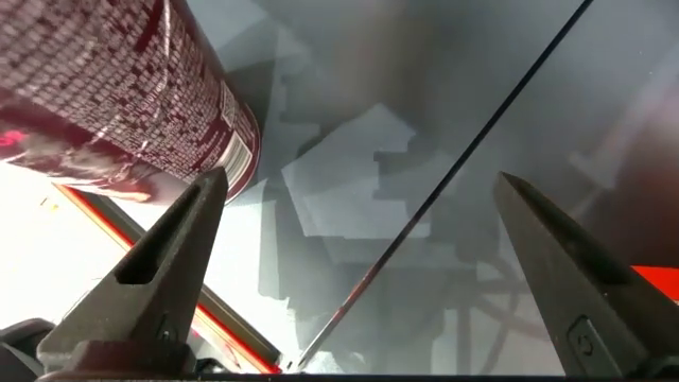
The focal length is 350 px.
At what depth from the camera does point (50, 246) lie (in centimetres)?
17.4

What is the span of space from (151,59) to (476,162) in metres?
0.17

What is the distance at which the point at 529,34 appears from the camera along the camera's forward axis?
8.27 inches

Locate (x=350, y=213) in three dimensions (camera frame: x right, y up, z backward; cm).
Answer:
(0.6, -1.3, -18.1)

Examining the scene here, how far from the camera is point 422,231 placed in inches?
7.13

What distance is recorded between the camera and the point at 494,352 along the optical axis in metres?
0.17

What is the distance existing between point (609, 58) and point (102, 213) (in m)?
0.30

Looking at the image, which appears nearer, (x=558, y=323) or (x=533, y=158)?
(x=558, y=323)

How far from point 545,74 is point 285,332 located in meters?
0.20

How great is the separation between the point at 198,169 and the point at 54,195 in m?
0.11

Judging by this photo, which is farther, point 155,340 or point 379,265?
point 379,265

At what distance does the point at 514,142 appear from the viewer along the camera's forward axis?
19.5cm

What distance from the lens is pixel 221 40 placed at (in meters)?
0.19

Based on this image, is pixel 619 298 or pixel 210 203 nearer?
pixel 619 298

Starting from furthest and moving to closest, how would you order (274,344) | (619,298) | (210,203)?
1. (274,344)
2. (210,203)
3. (619,298)

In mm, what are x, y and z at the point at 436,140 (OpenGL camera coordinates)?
(54, 27, -192)

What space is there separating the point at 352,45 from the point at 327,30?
0.02 meters

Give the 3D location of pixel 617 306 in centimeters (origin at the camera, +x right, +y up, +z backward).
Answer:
(5.7, -2.4, -7.1)

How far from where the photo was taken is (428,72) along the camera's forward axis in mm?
200

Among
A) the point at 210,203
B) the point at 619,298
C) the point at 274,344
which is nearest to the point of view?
the point at 619,298

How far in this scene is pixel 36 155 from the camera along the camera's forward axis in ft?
0.23

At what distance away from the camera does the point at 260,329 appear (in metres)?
0.17

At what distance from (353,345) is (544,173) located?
139 millimetres
